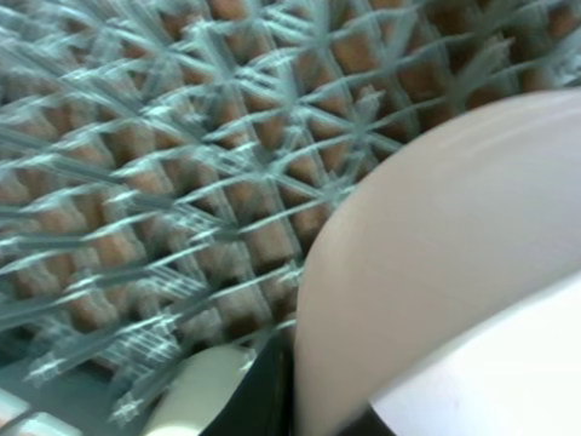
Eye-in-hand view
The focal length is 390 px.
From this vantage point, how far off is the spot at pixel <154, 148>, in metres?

0.300 metres.

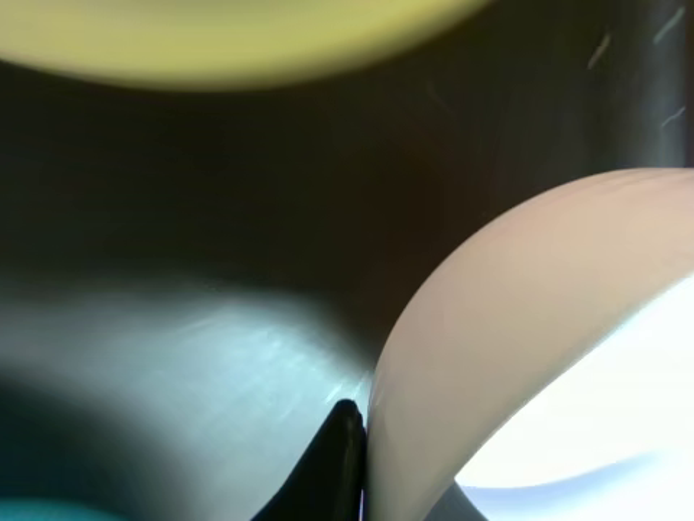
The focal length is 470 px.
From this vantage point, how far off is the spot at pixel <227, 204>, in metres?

0.098 metres.

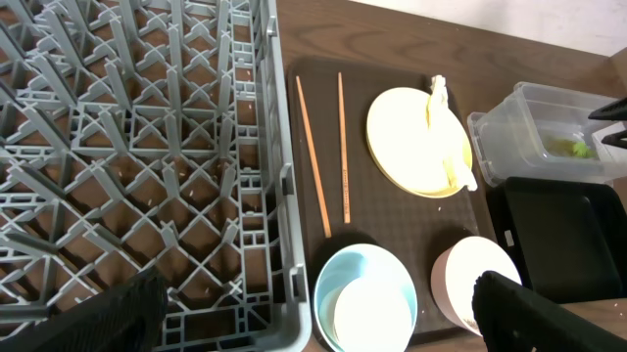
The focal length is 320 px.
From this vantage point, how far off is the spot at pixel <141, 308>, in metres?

0.083 metres.

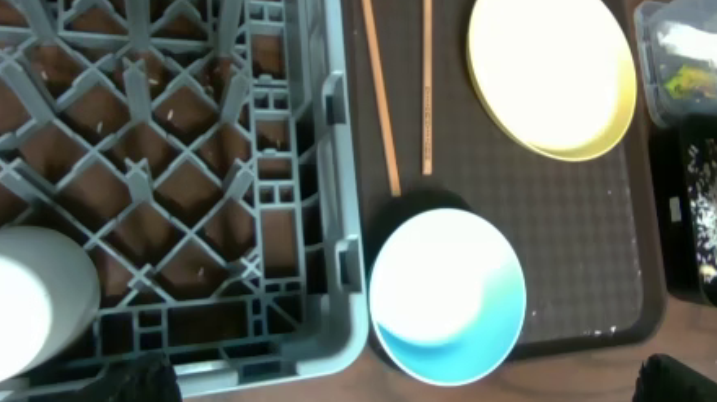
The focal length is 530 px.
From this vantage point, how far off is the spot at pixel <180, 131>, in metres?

0.364 metres.

